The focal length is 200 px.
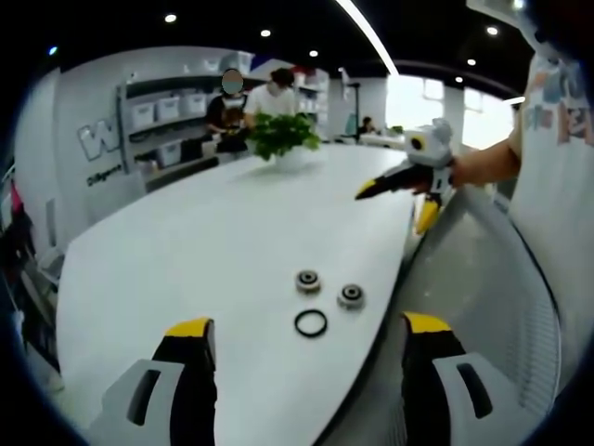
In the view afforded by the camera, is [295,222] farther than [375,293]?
Yes

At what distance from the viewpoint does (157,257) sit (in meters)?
0.38

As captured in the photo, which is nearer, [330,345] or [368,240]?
[330,345]

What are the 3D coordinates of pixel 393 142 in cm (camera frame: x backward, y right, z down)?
(-297.1, 154.2, -148.4)

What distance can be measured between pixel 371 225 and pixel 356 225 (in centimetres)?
3.9

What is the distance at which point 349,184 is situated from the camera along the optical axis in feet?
2.45

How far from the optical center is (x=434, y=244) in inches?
11.78

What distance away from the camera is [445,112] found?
3306 millimetres

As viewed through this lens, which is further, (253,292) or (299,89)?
(299,89)

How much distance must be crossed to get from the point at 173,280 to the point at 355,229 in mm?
420

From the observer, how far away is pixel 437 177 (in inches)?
9.69

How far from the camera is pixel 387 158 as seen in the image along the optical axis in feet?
4.13

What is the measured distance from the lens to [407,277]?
1.095ft

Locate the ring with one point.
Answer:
(311, 323)

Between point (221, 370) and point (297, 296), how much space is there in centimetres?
16.3

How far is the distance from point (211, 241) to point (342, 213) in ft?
1.15

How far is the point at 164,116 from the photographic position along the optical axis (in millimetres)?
1418

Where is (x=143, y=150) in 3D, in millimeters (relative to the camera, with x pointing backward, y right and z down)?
(-1706, -2006, -968)
